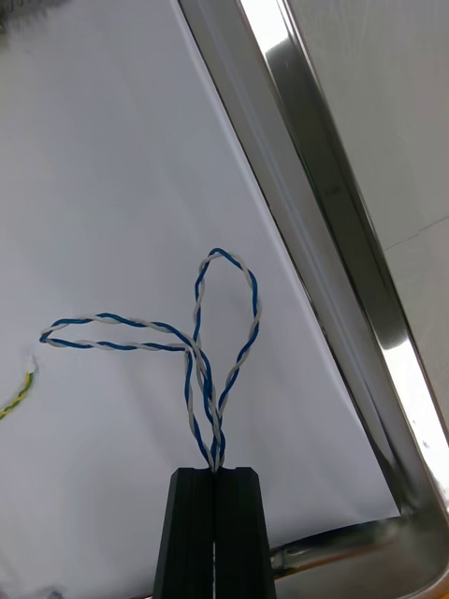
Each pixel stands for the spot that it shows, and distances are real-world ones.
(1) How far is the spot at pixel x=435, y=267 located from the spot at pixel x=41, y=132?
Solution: 15.0 cm
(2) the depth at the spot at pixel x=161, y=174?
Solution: 12.7 cm
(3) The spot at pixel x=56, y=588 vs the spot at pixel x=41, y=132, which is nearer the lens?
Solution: The spot at pixel x=41, y=132
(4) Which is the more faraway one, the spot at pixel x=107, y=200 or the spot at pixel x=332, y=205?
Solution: The spot at pixel x=107, y=200
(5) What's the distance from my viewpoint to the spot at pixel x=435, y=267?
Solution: 14.0 cm
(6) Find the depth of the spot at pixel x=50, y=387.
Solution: 15.2 cm
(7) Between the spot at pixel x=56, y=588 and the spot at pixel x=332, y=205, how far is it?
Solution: 22.6 cm
